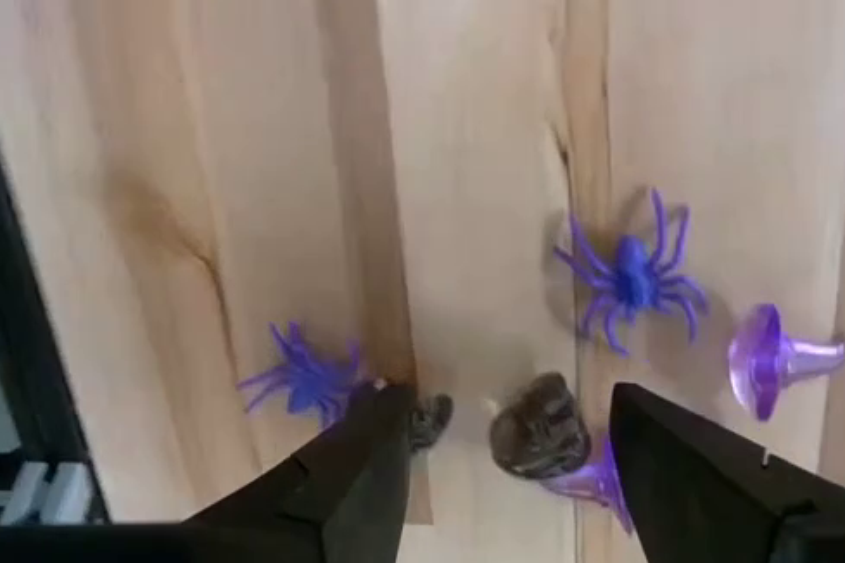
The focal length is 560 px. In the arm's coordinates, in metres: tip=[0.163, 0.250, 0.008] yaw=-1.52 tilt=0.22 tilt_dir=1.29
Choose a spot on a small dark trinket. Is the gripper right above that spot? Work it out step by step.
Small dark trinket: at (538, 430)
Where the gripper would land: (529, 374)
Gap right in the picture ≈ 0.003 m
Gap up in the picture ≈ -0.012 m
Picture right, in the arm's axes = (cos(yaw), sin(yaw)) = (cos(-1.52), sin(-1.52)) = (0.051, -0.999)
Picture up, in the arm's axes = (-sin(yaw), cos(yaw)) = (0.999, 0.051)
Move = gap right × picture right + gap up × picture up = 0.003 × (0.051, -0.999) + (-0.012) × (0.999, 0.051) = (-0.012, -0.004) m
New position = tip + move = (0.163, 0.250) + (-0.012, -0.004) = (0.151, 0.246) m
Distance to move = √((-0.012)² + (-0.004)²) = 0.013 m
Lined up (within 0.02 m)? 0.013 < 0.02, so yes
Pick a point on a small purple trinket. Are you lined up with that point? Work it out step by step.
Small purple trinket: at (776, 360)
Where the gripper would land: (529, 374)
Gap right in the picture ≈ 0.049 m
Gap up in the picture ≈ 0.007 m
Picture right, in the arm's axes = (cos(yaw), sin(yaw)) = (cos(-1.52), sin(-1.52)) = (0.051, -0.999)
Picture up, in the arm's axes = (-sin(yaw), cos(yaw)) = (0.999, 0.051)
Move = gap right × picture right + gap up × picture up = 0.049 × (0.051, -0.999) + 0.007 × (0.999, 0.051) = (0.009, -0.049) m
New position = tip + move = (0.163, 0.250) + (0.009, -0.049) = (0.172, 0.201) m
Distance to move = √(0.009² + (-0.049)²) = 0.050 m
Lined up (within 0.02 m)? 0.050 ≥ 0.02, so no
